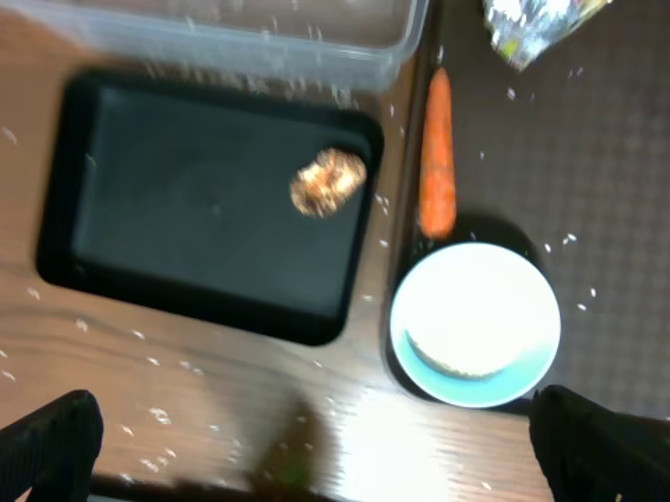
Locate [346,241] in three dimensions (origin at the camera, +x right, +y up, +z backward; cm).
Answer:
(0.9, 0.8, -38.3)

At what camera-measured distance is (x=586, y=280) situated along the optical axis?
0.369 metres

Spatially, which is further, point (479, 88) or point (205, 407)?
point (205, 407)

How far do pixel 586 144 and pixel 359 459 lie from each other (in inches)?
12.66

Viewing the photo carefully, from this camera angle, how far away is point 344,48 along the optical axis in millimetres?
292

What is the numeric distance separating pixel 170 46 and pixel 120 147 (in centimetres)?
10.6

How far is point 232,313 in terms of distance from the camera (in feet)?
1.291

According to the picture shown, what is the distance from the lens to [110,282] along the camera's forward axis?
0.402 m

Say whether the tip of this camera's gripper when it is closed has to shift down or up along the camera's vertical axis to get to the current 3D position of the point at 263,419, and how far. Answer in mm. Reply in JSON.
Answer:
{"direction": "down", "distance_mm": 115}

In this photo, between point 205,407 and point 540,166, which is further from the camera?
point 205,407

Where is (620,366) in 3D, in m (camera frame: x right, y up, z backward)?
(0.228, -0.092, -0.370)

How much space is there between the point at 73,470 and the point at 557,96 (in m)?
0.399

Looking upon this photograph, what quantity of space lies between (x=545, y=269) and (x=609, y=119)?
12.9 centimetres

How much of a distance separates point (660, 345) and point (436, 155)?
234mm

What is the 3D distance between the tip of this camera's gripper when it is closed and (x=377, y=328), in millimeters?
295

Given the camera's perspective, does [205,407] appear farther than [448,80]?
Yes

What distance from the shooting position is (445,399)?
1.108 ft

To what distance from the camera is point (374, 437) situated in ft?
1.282

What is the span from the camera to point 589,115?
1.199 feet

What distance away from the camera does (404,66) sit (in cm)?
37.7

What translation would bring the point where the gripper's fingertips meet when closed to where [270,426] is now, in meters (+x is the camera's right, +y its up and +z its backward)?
(-0.053, -0.121, -0.303)

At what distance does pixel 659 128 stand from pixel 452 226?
175mm

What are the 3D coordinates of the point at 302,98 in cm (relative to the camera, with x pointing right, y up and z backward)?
(-2.8, 12.9, -38.3)

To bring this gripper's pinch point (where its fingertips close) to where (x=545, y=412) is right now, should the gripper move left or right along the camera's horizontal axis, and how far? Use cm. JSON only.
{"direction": "right", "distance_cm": 4.7}

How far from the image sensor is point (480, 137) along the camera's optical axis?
0.373 meters
